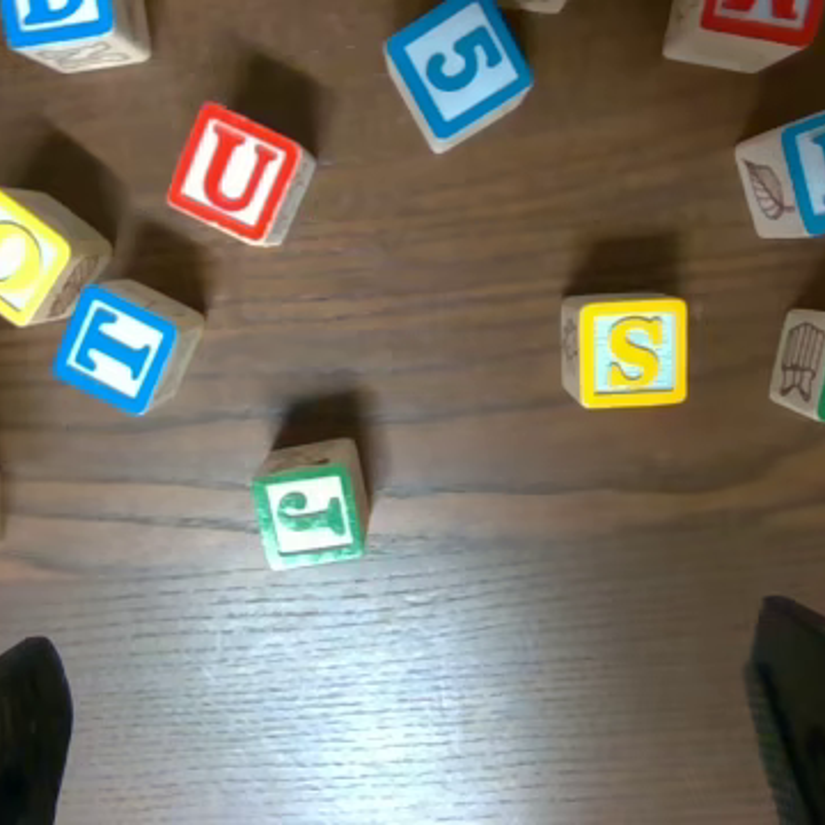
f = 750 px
The side of the gripper that the yellow cube at <624, 331> is on is the right.
In this image, the red-faced cube at <241, 179> sits on the gripper's left.
Projected onto the approach axis, the distance from the fingertips to the yellow cube at <624, 331> comes to 127 millimeters.
The approach-axis offset between the TCP and the red-faced cube at <241, 179> is 140 millimeters.
